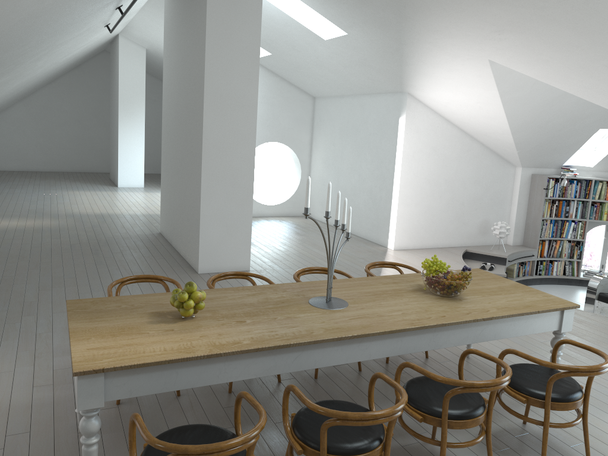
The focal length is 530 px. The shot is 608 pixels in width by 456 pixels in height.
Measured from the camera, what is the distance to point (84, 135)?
1790 cm

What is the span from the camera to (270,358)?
280 cm

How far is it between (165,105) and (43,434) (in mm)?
6220

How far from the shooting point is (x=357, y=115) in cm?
989

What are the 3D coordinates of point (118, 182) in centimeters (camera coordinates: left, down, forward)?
(519, -83, 1472)

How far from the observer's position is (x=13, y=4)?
13.0 feet

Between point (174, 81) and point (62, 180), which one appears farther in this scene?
point (62, 180)

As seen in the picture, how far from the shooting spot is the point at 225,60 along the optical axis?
649 cm

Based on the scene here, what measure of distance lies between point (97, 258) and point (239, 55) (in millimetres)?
3358

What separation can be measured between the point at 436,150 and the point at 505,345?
455 cm

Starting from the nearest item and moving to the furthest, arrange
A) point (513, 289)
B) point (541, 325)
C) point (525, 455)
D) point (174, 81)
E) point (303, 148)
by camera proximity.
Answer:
1. point (525, 455)
2. point (541, 325)
3. point (513, 289)
4. point (174, 81)
5. point (303, 148)

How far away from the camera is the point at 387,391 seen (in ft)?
13.1

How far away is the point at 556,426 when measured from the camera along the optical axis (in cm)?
306

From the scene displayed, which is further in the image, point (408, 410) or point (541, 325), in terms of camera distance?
point (541, 325)

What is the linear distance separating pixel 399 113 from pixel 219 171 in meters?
3.52

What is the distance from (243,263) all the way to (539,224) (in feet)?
19.0

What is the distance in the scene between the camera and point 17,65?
765cm

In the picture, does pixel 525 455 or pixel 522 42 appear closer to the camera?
pixel 525 455

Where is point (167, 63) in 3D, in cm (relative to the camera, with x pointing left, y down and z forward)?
(219, -238, 842)

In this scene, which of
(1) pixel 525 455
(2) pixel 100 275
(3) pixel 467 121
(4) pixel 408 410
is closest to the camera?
(4) pixel 408 410

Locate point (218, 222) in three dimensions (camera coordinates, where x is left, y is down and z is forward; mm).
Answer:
(1108, 139, 6800)

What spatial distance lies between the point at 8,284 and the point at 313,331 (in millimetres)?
4460

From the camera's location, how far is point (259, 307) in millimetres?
3311
